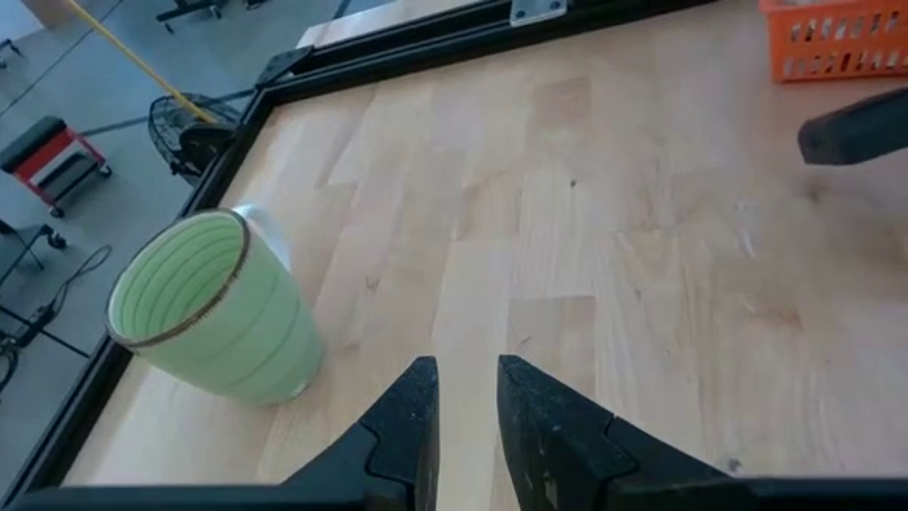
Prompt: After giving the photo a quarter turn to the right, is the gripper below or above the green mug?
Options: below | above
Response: below

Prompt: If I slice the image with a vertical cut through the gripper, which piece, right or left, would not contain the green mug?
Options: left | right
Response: right

